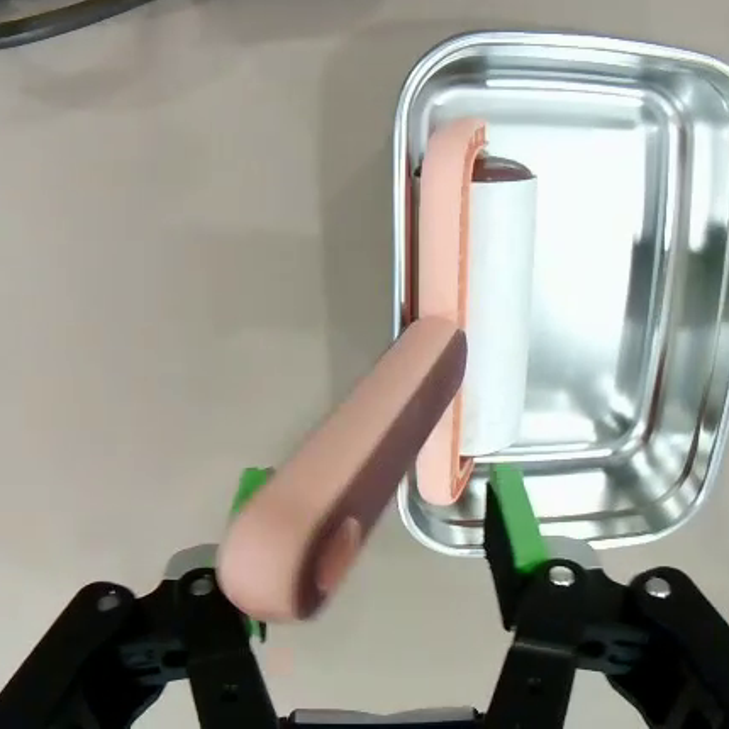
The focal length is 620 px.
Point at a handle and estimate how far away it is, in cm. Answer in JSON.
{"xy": [341, 494], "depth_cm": 11.8}
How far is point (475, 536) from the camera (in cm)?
22.7
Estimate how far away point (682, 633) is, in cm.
8.5
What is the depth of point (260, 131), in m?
0.226
